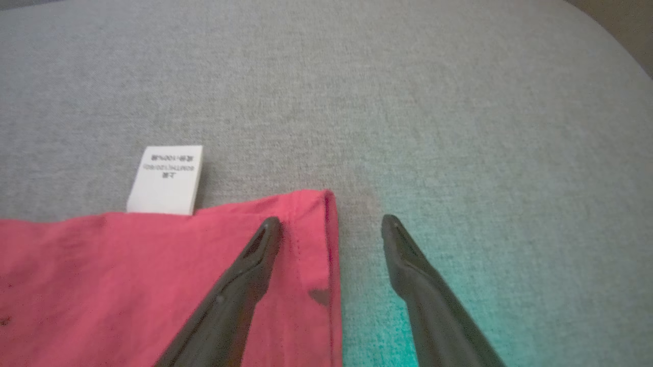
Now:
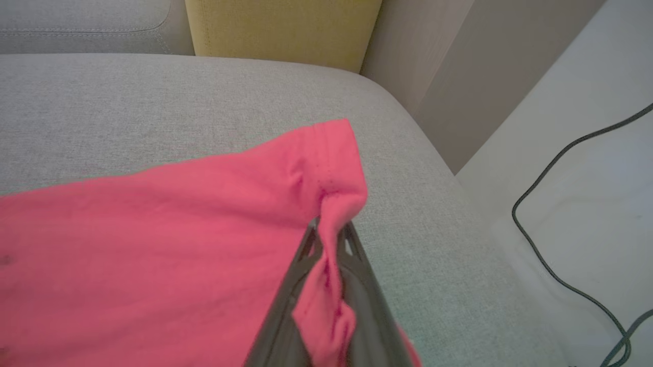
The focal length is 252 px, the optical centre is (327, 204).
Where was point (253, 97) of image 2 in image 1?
[424, 41]
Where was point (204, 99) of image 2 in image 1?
[356, 48]
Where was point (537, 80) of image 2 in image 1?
out of view
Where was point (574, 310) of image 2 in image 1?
out of view
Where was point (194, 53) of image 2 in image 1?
out of view
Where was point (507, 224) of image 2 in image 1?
out of view
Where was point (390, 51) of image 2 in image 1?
out of view
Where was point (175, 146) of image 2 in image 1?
[333, 137]
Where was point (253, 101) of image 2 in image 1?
[427, 47]
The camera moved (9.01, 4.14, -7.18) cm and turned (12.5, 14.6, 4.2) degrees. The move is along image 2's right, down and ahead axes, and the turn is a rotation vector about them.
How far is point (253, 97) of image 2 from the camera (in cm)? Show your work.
In image 1: (424, 41)
Lens distortion: small
Without the rotation = (424, 41) rotated by (-12.5, -14.6, -4.2) degrees = (341, 113)
Parallax in x = 341 - 253 = 88 px
Pixels from centre = 341 - 327 = 14 px
Depth = (focal length * move right - pixels from centre * move ahead) / parallax = (252 * 9.01 - 14 * (-7.18)) / 88 = (2270.52 - (-100.52)) / 88 = 2371.04 / 88 = 26.9 cm
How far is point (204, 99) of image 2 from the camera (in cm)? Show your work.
In image 1: (356, 48)
Lens distortion: small
Without the rotation = (356, 48) rotated by (-12.5, -14.6, -4.2) degrees = (283, 116)
Parallax in x = 283 - 204 = 79 px
Pixels from centre = 283 - 327 = -44 px
Depth = (focal length * move right - pixels from centre * move ahead) / parallax = (252 * 9.01 - (-44) * (-7.18)) / 79 = (2270.52 - 315.92) / 79 = 1954.6 / 79 = 24.7 cm
